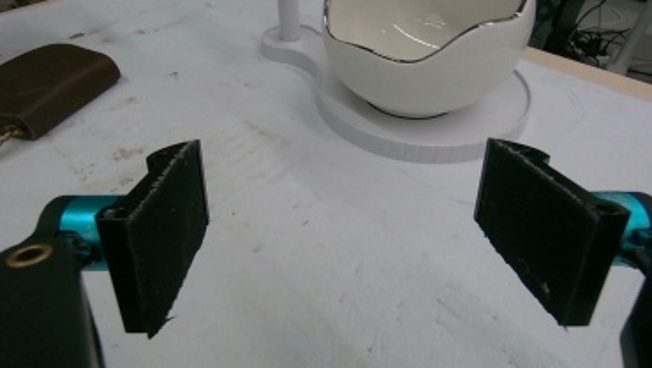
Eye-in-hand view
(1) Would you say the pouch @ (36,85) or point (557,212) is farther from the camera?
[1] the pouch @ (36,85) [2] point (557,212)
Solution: [1]
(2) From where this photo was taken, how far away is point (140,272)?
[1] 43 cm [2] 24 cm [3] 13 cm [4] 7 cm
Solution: [4]
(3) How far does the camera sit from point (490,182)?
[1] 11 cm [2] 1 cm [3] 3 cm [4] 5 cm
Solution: [1]
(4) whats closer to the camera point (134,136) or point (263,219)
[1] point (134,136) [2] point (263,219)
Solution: [2]
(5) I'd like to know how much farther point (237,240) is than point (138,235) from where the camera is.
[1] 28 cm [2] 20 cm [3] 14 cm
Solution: [3]
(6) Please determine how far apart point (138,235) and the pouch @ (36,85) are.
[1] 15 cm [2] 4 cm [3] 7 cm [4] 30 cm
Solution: [4]
